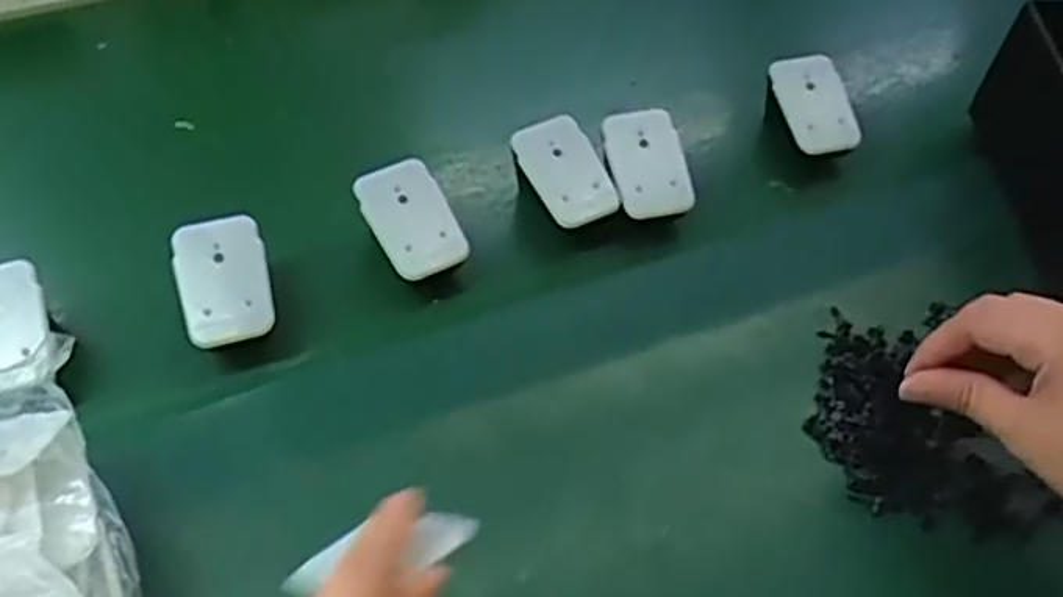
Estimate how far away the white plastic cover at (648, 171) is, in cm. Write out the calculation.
Opposite edges: (631, 111), (662, 217)
Actual span ≈ 6.6 cm
Apparent span = √((662 − 631)² + (217 − 111)²) = 110 px
Focal length ≈ 890 px
Depth = focal length × actual span ÷ apparent span = 890 × 6.6 ÷ 110 = 53.4 cm
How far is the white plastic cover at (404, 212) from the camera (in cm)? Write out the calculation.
Opposite edges: (382, 167), (437, 273)
Actual span ≈ 6.6 cm
Apparent span = √((437 − 382)² + (273 − 167)²) = 119 px
Depth = focal length × actual span ÷ apparent span = 890 × 6.6 ÷ 119 = 49.4 cm
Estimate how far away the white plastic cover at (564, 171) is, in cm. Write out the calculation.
Opposite edges: (537, 123), (594, 221)
Actual span ≈ 6.7 cm
Apparent span = √((594 − 537)² + (221 − 123)²) = 113 px
Depth = focal length × actual span ÷ apparent span = 890 × 6.7 ÷ 113 = 52.8 cm
